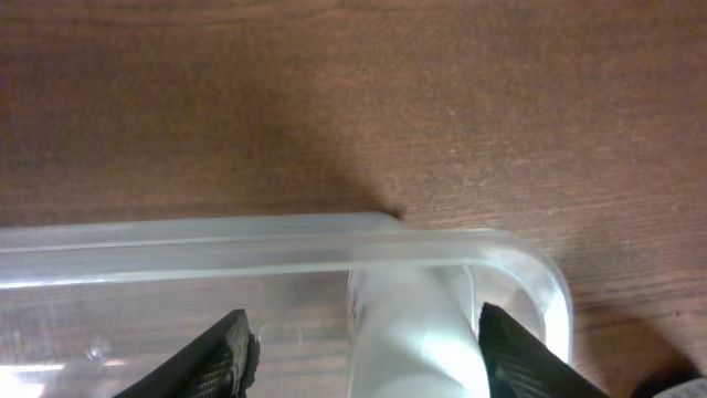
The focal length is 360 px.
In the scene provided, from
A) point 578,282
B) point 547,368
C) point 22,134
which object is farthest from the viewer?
point 578,282

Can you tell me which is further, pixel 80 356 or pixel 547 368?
pixel 80 356

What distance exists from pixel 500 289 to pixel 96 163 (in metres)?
0.201

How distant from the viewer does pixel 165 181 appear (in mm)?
162

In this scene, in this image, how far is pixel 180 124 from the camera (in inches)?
6.29

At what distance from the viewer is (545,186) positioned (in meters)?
0.177

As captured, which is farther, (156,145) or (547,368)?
(156,145)

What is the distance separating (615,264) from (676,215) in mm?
41

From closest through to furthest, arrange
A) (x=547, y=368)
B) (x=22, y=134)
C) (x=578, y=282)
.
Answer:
(x=547, y=368) → (x=22, y=134) → (x=578, y=282)

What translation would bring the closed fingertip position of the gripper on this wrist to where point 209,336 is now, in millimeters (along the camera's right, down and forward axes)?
(-30, -5, -18)

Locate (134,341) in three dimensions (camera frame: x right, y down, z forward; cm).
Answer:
(-10.3, 6.8, 16.9)

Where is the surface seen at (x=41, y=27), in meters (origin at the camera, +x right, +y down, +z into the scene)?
(-0.131, -0.072, 0.151)

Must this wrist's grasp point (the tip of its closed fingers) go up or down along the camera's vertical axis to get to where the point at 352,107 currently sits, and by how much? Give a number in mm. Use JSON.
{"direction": "up", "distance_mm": 76}

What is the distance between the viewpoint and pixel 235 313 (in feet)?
0.291

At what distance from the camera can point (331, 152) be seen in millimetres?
167

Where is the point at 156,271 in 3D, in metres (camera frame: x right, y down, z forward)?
(-0.090, 0.034, 0.166)

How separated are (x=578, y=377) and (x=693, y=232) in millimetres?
190

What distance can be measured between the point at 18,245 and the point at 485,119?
22.2 cm

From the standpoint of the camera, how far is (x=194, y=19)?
15.5cm

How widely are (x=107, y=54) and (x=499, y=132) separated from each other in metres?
0.181

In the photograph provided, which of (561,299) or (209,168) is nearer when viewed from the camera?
(209,168)

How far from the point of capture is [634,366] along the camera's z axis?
194mm

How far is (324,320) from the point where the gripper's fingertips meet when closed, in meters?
0.085

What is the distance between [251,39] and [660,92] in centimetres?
20.0

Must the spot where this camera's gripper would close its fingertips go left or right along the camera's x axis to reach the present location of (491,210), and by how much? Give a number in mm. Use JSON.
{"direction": "right", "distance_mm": 70}

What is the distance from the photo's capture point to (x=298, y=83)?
6.38 inches

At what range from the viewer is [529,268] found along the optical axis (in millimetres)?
182
